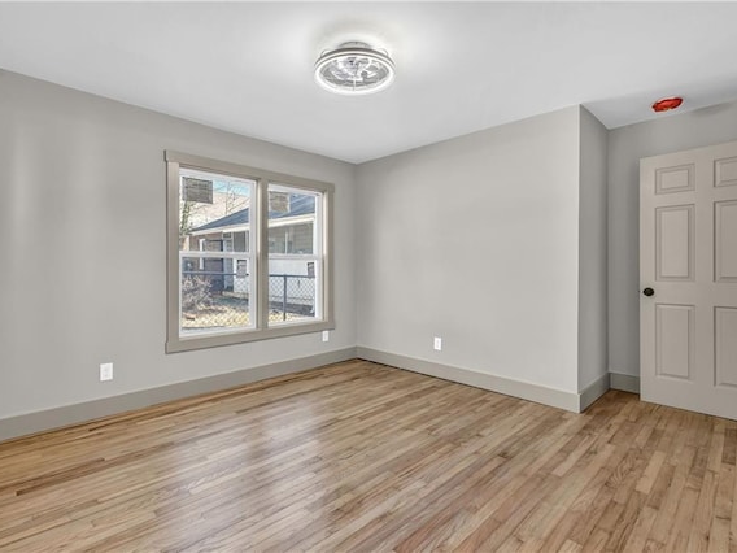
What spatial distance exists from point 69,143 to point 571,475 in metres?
3.99

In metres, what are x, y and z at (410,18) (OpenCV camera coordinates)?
(0.22, -1.37, 2.12)

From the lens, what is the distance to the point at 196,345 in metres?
3.54

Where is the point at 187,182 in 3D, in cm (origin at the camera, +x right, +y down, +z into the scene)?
(-170, -88, 366)

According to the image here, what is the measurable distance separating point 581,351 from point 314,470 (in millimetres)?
2405

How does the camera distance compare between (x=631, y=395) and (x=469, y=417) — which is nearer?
(x=469, y=417)

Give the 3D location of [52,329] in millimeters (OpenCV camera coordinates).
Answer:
(-2271, 376, 2772)

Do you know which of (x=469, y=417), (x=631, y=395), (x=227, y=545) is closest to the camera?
(x=227, y=545)

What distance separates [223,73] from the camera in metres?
2.68

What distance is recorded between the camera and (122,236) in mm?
3118

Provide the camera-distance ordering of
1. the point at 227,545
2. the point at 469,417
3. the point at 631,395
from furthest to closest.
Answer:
the point at 631,395 → the point at 469,417 → the point at 227,545

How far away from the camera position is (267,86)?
2884 mm

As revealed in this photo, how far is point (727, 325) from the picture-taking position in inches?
125

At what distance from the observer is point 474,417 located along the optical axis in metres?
3.12

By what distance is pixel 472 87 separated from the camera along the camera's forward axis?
9.70ft

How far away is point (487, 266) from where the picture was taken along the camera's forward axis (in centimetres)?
388

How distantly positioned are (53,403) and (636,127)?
533 cm

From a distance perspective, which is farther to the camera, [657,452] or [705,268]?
[705,268]

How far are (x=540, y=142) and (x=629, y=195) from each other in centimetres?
107

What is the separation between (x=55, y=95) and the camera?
2795mm

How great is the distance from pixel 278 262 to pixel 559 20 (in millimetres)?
3308

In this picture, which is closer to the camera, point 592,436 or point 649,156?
point 592,436

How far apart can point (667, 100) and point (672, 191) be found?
2.38 ft
